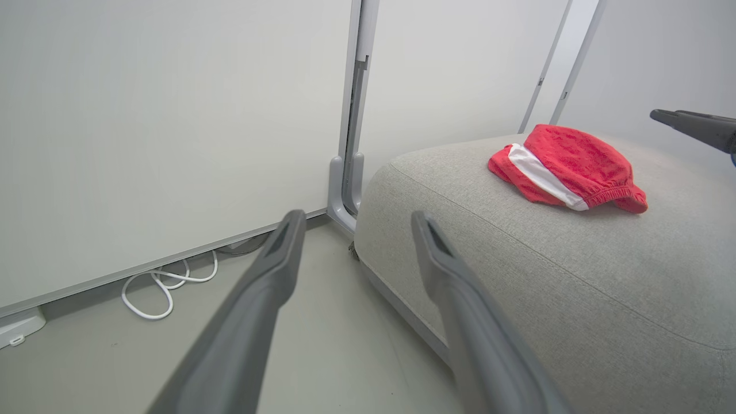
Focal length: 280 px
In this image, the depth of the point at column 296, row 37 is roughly 0.565m.
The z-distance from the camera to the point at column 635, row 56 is 1.051m.
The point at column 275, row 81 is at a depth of 0.581m.
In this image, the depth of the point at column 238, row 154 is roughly 0.601m.
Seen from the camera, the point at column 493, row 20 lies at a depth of 0.919m.
